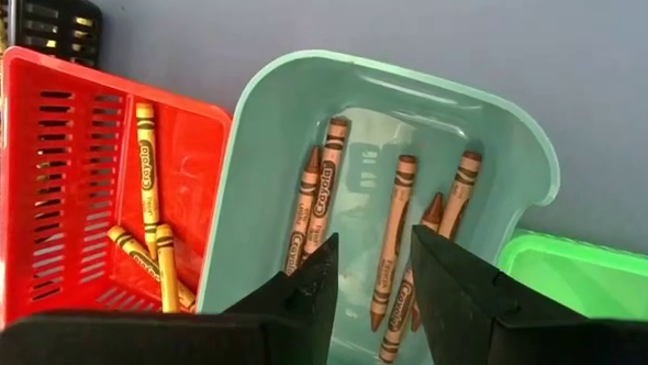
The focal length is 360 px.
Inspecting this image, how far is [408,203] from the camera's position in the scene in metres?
0.16

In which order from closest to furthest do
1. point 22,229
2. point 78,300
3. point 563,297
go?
1. point 563,297
2. point 22,229
3. point 78,300

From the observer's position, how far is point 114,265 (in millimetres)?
230

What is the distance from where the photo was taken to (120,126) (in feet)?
0.67

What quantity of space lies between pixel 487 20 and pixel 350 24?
58 millimetres

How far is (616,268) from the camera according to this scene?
0.14 metres

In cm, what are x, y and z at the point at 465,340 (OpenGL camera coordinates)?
(2.8, -3.1, -6.9)

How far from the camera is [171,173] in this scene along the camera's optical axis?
0.669 feet

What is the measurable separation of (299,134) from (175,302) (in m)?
0.11

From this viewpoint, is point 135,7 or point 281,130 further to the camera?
point 135,7

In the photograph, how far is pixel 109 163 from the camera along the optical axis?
0.21m

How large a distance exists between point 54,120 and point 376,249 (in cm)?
16.8

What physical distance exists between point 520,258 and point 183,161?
7.02 inches

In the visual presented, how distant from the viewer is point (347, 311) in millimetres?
185

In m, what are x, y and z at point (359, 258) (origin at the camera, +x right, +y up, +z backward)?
(0.018, -0.038, -0.178)

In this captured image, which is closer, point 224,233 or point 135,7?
point 224,233

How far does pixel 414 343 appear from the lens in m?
0.17

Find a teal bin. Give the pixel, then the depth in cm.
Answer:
(527, 155), 10.8 cm
